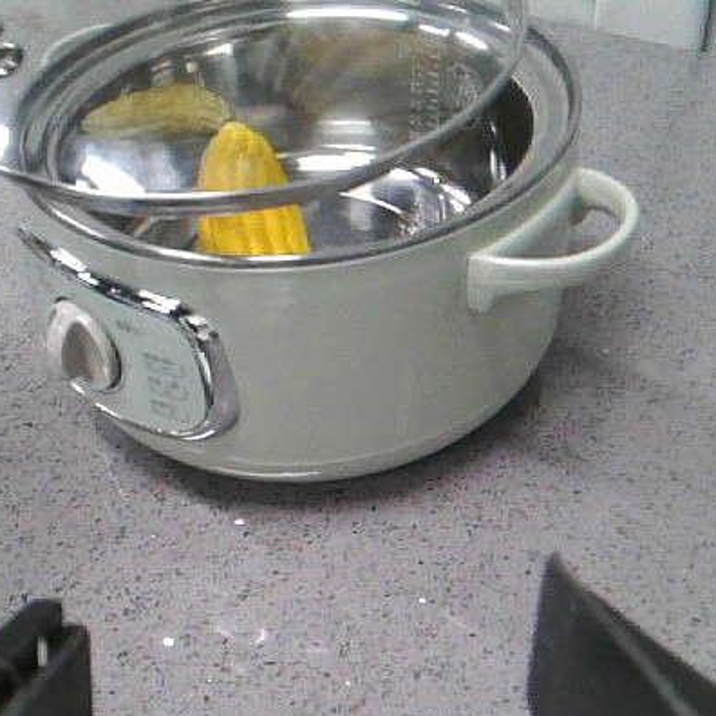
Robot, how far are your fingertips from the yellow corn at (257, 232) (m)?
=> Approximately 0.29 meters.
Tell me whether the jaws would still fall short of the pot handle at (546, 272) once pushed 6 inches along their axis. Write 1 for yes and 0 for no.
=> 1
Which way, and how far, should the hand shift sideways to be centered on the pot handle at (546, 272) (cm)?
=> For the pot handle at (546, 272): 8 centimeters to the right.
